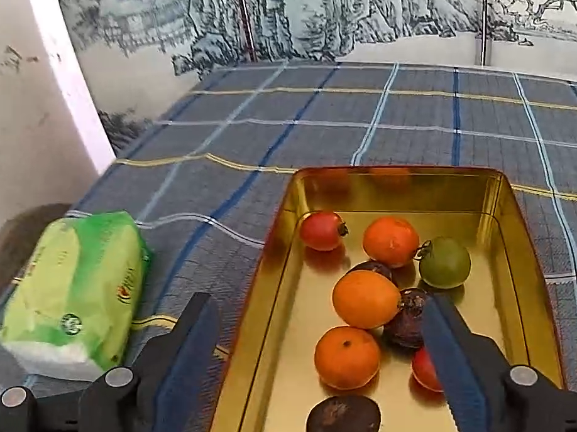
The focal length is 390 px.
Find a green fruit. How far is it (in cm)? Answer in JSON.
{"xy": [443, 267], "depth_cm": 25.2}
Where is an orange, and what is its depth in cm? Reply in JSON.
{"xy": [346, 358], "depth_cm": 20.4}
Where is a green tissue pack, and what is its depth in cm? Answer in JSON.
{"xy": [66, 321], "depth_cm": 21.8}
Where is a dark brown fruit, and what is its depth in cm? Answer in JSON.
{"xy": [342, 426], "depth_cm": 17.1}
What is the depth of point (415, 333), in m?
0.220
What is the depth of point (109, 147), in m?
1.006
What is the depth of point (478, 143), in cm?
41.5
